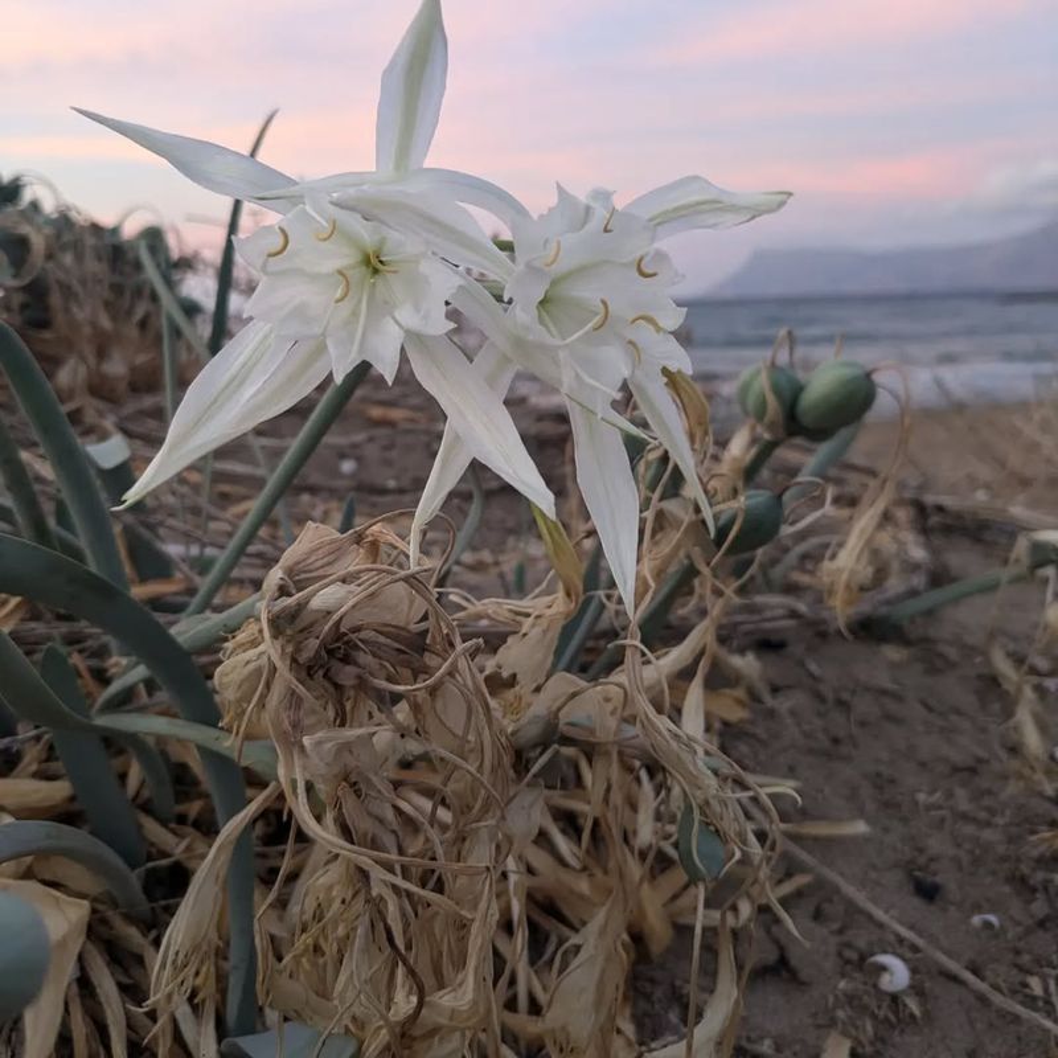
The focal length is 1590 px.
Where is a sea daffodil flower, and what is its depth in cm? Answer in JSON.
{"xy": [599, 340], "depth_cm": 41.1}
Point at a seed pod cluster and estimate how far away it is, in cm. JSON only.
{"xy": [807, 398], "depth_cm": 57.0}
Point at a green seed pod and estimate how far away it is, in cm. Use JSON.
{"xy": [833, 398], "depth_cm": 56.2}
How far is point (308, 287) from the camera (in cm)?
40.7
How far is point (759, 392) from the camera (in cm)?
58.4
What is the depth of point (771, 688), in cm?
76.6
